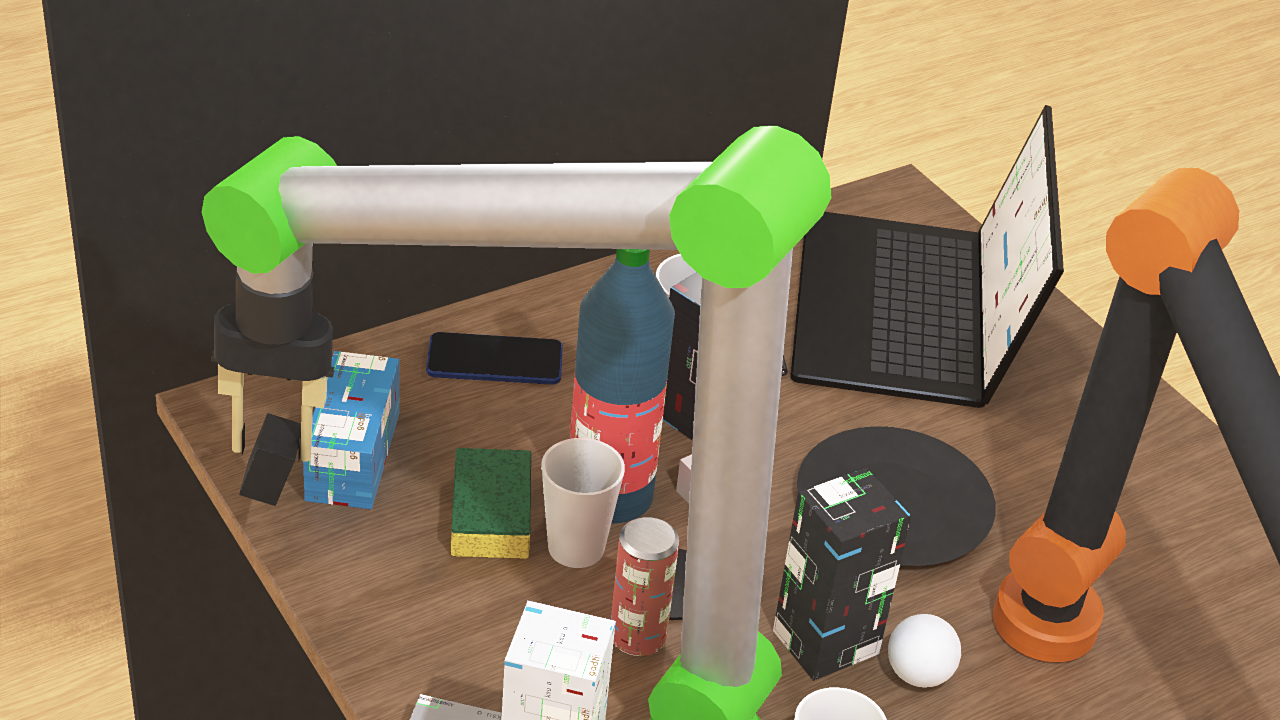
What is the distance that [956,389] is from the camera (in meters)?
2.127

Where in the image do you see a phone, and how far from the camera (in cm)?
(494,358), 211.1 cm

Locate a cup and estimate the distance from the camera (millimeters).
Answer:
[585, 511], 1836 millimeters

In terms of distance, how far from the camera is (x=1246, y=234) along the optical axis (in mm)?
4033

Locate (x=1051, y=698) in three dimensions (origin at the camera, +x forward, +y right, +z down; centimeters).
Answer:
(181.9, 37.7, 31.0)

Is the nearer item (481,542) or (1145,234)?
(1145,234)

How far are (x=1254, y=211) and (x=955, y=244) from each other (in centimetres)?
199.2

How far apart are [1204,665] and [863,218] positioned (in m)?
0.719

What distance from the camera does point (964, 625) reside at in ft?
6.168

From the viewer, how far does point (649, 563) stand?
1734 mm

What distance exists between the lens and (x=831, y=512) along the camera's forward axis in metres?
1.722

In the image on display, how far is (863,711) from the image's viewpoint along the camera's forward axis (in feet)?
5.604

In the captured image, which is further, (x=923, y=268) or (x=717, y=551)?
(x=923, y=268)

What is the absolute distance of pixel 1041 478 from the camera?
2047mm

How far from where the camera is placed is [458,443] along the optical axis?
201.7 centimetres

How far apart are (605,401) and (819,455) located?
286mm

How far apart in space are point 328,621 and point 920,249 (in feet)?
2.852

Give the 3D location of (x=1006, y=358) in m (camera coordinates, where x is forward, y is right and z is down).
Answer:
(2.076, 0.383, -0.002)

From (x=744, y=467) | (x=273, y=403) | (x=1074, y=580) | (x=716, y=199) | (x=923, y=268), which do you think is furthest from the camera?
(x=923, y=268)
